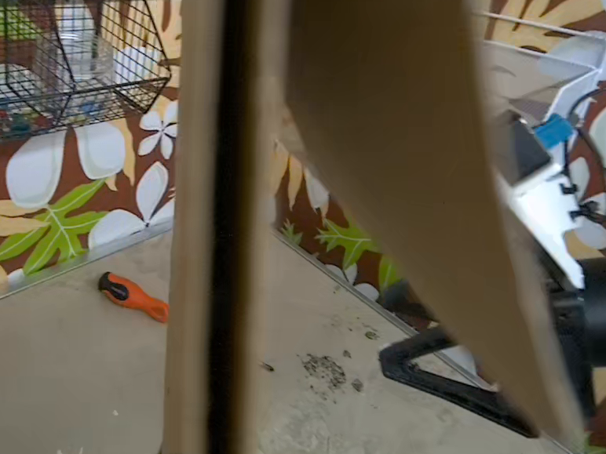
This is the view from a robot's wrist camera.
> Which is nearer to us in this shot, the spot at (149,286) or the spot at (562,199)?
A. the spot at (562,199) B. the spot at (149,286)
A
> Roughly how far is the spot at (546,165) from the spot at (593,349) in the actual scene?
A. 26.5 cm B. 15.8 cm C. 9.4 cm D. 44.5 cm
C
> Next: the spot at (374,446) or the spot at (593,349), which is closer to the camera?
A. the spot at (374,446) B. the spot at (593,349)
B
